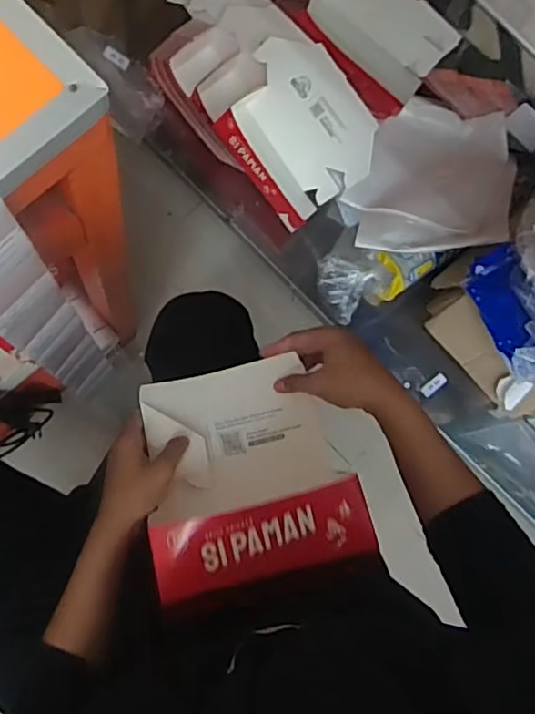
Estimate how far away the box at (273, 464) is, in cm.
53.4
